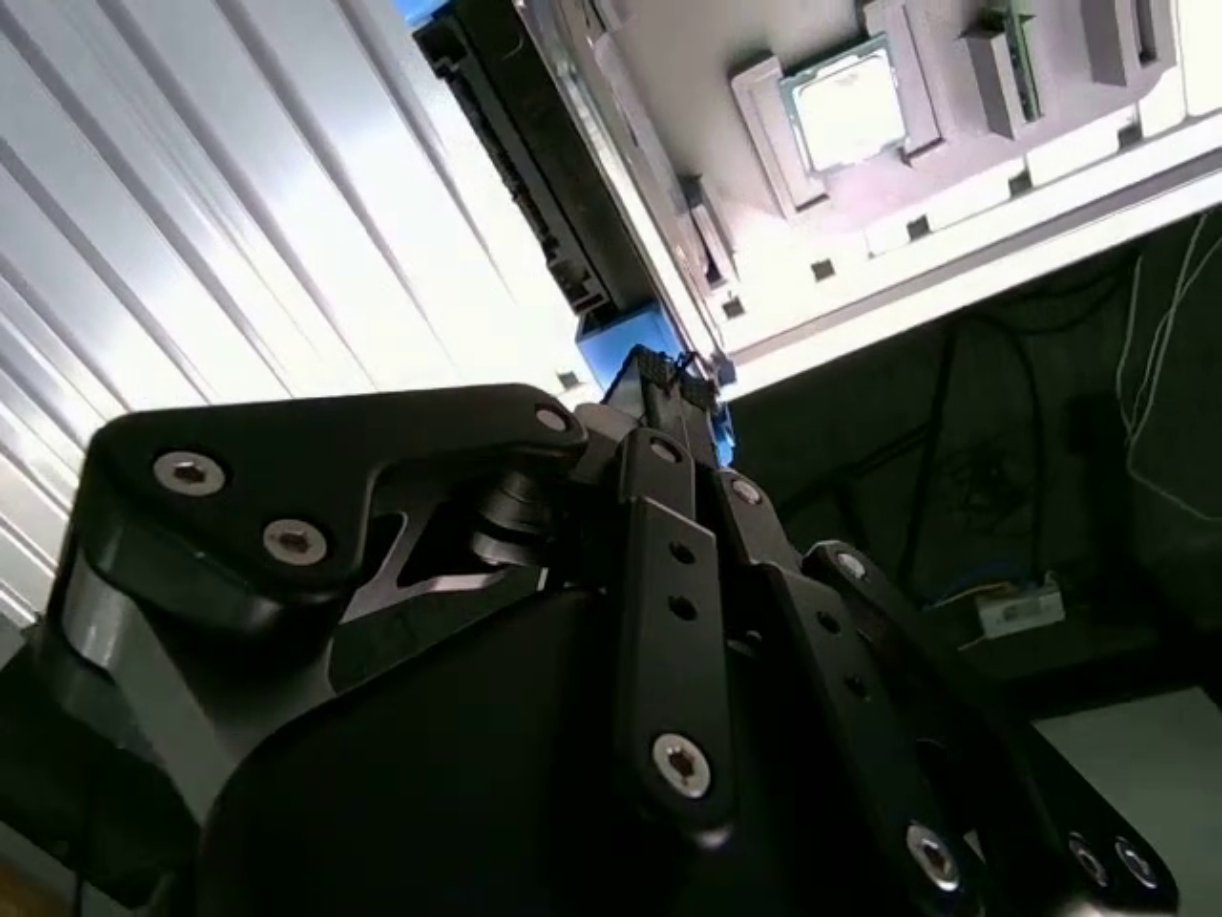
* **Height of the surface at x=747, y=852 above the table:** 269 mm.
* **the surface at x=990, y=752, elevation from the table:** 245 mm.
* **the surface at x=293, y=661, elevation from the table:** 257 mm.
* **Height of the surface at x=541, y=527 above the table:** 218 mm.
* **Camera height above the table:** 307 mm.
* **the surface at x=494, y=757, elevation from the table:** 265 mm.
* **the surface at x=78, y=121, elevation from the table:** 0 mm.
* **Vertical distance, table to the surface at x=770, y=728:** 252 mm.
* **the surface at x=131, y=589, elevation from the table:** 256 mm.
